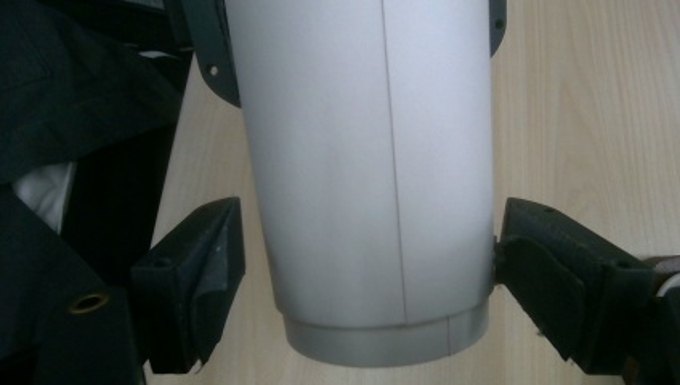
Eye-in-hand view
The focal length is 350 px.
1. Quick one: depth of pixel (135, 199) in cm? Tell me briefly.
The depth is 24.8cm.
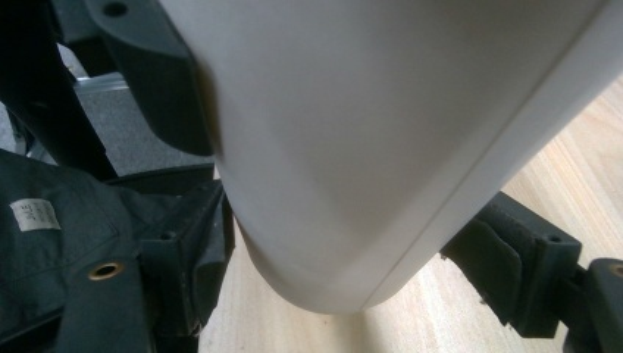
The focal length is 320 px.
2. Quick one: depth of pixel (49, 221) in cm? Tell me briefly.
The depth is 25.3cm.
